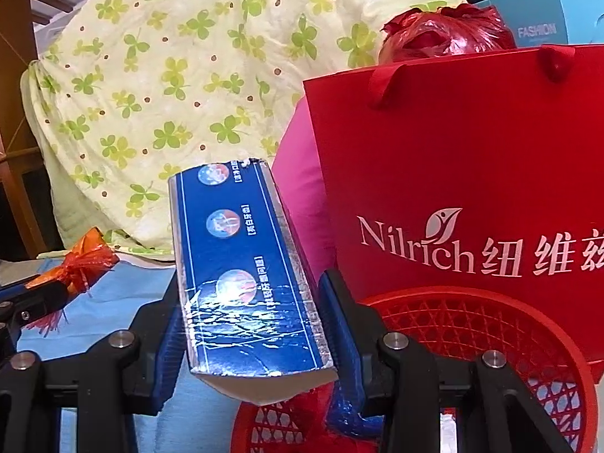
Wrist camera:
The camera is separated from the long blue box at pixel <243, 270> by 4 inches.
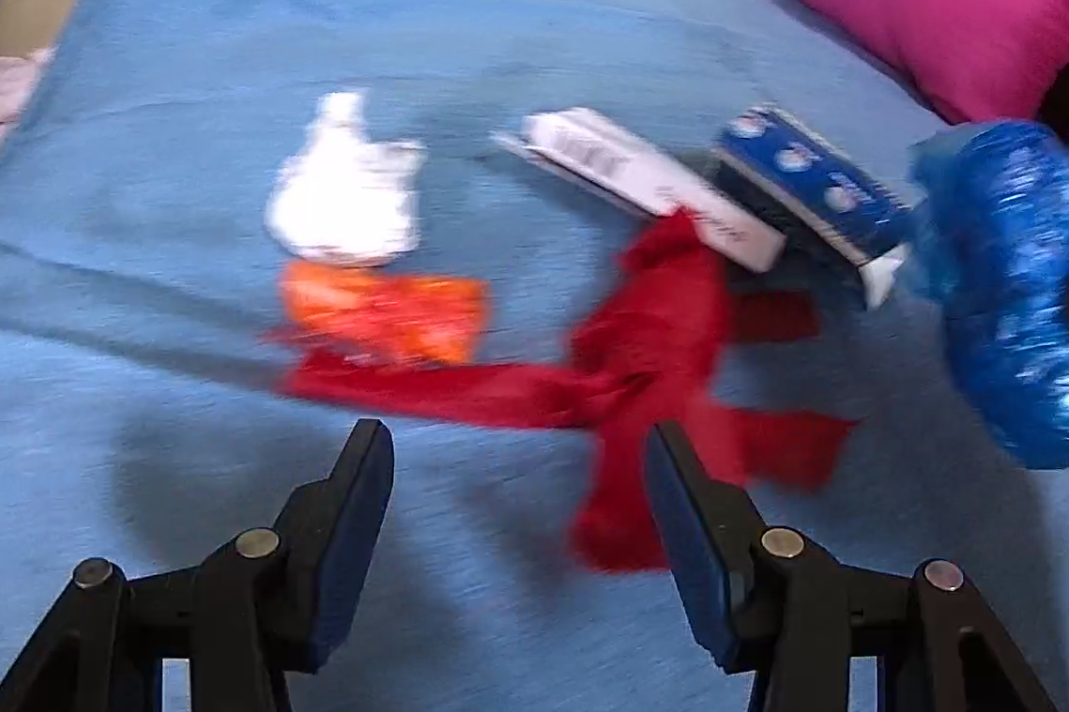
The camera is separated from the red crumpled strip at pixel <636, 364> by 6 inches.
